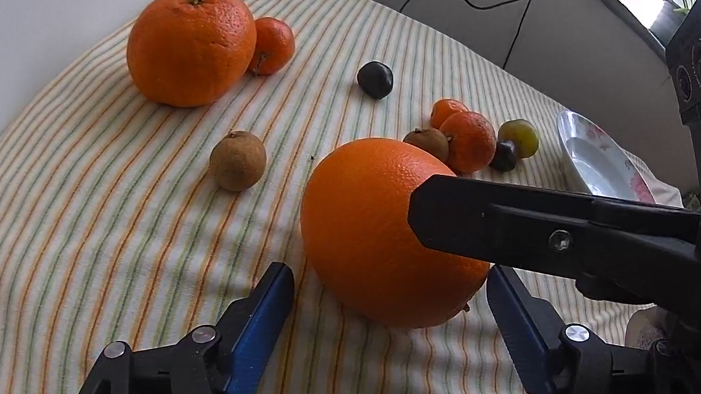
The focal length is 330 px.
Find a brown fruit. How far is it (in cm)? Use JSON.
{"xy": [238, 160], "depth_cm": 12.5}
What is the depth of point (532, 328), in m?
0.075
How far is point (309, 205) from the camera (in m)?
0.105
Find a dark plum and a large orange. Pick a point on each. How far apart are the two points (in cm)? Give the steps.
Dark plum: at (375, 79), depth ≈ 21.7 cm
Large orange: at (375, 230), depth ≈ 9.5 cm
Difference across the image ≈ 8.2 cm
Depth difference = 21.7 - 9.5 = 12.2 cm
Distance = √(difference across the image² + depth difference²) = √(8.2² + 12.2²) = 14.7 cm
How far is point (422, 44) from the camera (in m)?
0.317
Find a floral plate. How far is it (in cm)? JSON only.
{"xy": [587, 156], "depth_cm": 31.1}
